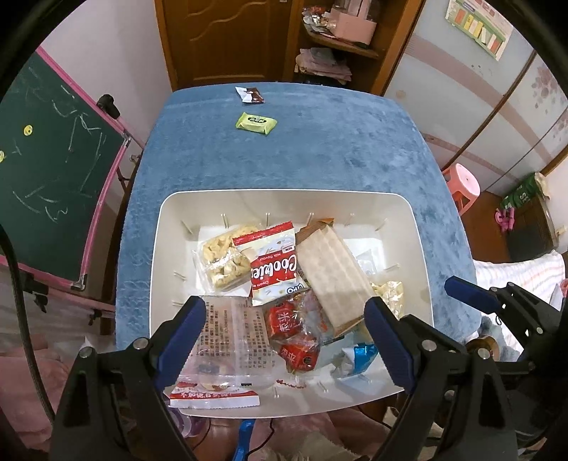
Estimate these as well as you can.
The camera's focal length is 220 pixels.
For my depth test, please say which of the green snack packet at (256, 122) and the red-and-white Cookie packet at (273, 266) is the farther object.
the green snack packet
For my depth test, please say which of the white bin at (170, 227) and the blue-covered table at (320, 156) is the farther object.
the blue-covered table
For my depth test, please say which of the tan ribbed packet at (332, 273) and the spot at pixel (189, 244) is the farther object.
the spot at pixel (189, 244)
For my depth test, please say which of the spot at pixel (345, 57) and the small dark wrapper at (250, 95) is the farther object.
the spot at pixel (345, 57)
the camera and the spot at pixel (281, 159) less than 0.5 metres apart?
Yes
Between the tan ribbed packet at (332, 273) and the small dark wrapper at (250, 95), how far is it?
Just about 17.0 inches.
